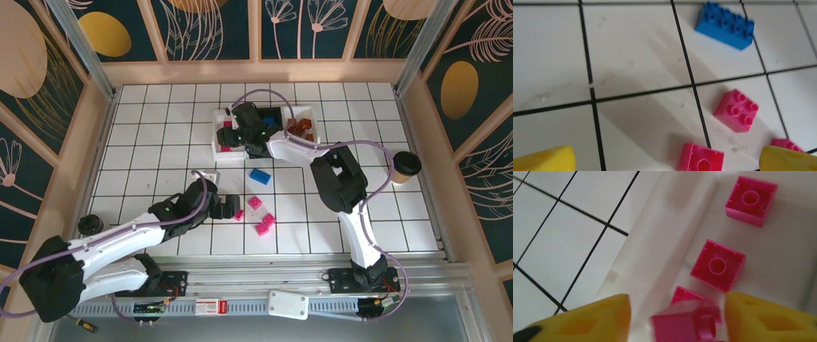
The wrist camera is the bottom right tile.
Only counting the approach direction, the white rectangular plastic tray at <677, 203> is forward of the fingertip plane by 74 millimetres.
